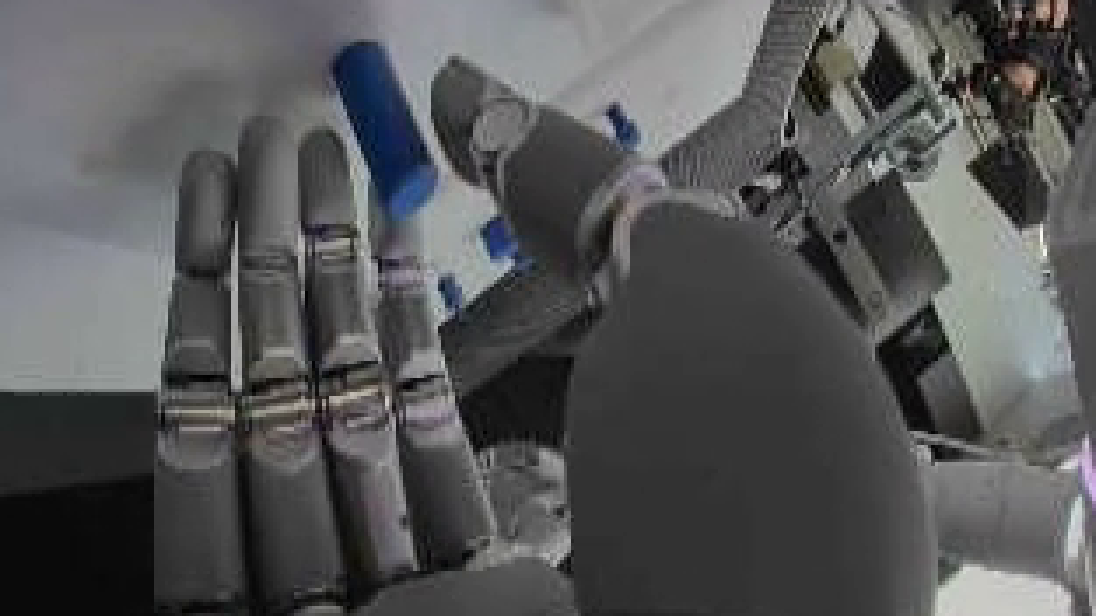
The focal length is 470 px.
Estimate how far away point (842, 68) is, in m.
1.13
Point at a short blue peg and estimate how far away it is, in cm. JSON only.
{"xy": [383, 120], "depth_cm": 11.2}
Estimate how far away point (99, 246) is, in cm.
11.6
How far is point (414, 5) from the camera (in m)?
0.13
